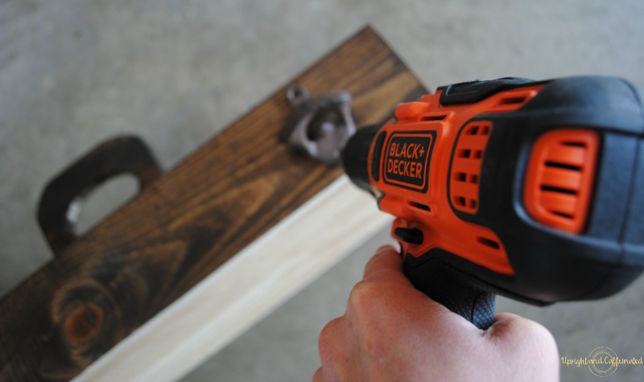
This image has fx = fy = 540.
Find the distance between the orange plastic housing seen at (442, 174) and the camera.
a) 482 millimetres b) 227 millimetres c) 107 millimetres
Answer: b
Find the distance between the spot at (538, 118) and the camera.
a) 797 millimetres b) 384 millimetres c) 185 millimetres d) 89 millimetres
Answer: c
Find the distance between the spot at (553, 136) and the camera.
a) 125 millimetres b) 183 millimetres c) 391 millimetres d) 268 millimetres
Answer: b
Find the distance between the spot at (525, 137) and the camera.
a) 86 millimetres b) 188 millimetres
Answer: b
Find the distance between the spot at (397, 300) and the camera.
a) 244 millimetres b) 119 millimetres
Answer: a
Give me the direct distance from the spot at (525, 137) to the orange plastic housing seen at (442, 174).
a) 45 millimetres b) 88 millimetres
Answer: a
